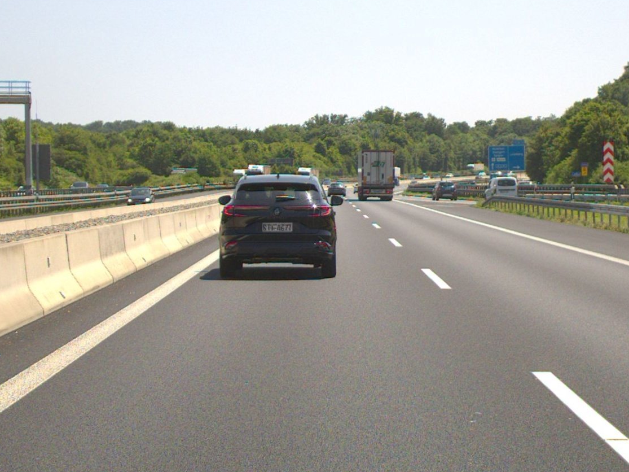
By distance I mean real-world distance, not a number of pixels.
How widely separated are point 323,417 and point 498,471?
248cm

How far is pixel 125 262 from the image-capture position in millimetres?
28635

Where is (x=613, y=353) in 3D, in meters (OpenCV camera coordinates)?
(2.59, 1.01, 16.72)

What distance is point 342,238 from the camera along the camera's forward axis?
91.8ft

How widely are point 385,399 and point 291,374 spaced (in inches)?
68.7

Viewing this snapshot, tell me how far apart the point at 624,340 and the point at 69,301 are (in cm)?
688

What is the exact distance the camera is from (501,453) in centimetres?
1069

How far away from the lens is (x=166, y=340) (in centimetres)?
1797

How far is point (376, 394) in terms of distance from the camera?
13.5 m

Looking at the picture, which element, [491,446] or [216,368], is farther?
[216,368]

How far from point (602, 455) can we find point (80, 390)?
14.6 ft

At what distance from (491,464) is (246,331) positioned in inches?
349

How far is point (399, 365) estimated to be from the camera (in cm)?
1560

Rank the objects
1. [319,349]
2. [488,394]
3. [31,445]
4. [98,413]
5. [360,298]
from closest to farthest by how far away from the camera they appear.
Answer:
[31,445]
[98,413]
[488,394]
[319,349]
[360,298]

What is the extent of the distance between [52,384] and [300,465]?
14.7 feet

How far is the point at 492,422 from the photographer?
1196cm

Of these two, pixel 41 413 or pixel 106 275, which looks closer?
pixel 41 413

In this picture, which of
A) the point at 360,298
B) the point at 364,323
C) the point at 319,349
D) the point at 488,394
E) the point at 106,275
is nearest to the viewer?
the point at 488,394

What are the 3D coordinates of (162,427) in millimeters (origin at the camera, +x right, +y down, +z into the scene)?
(-916, 1150, 11712)

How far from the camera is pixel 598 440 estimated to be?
36.5 ft

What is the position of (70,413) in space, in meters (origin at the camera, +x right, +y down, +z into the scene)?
(-1.55, 1.12, 12.33)

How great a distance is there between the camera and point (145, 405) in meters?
13.0

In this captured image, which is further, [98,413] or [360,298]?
[360,298]
